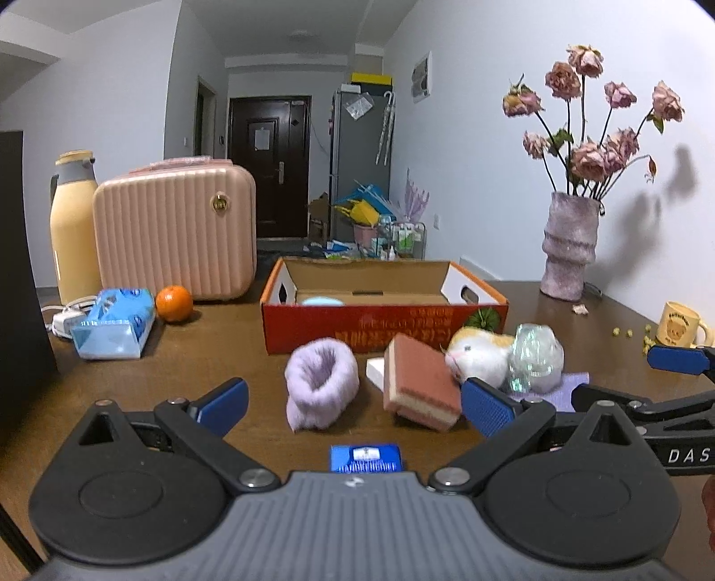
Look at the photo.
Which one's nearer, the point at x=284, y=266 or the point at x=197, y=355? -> The point at x=197, y=355.
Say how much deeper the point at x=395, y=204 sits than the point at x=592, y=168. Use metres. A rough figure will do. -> 2.4 meters.
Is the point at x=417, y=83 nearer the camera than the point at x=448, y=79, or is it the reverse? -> The point at x=448, y=79.
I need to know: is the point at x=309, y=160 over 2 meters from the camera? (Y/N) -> Y.
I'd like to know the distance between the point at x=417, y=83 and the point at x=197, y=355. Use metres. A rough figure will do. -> 2.4 meters.
